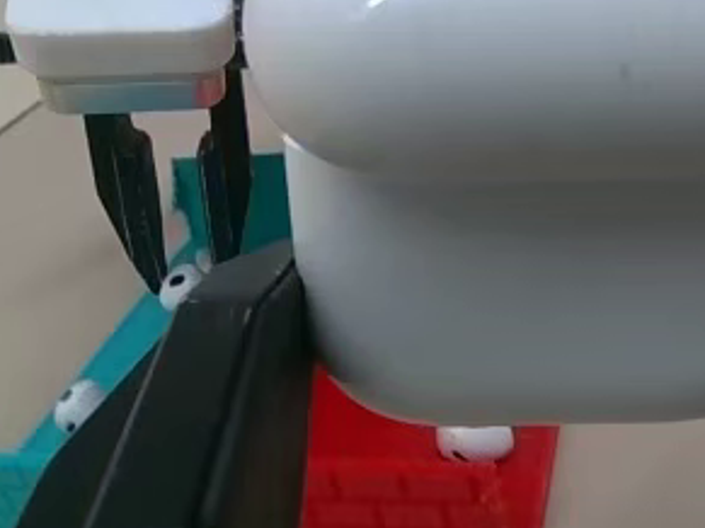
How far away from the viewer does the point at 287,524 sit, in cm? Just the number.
8.5
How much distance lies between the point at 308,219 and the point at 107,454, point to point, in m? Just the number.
0.029
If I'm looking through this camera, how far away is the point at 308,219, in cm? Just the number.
8.7
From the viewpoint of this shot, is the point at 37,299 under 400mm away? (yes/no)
yes
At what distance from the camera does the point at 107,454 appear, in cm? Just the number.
6.8
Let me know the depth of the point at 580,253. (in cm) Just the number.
8.3
